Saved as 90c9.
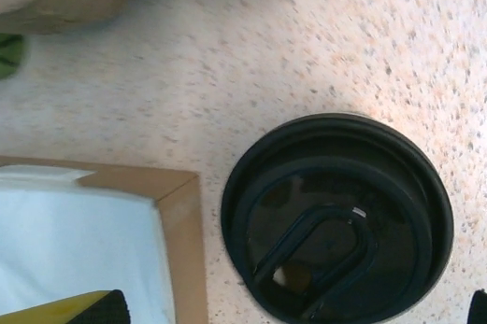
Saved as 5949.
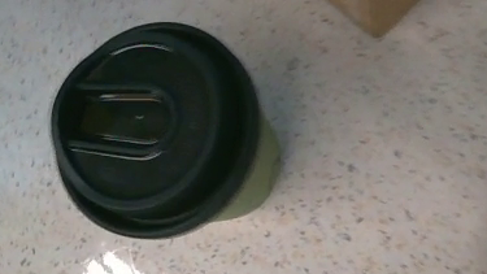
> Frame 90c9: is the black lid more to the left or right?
right
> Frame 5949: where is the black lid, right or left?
left
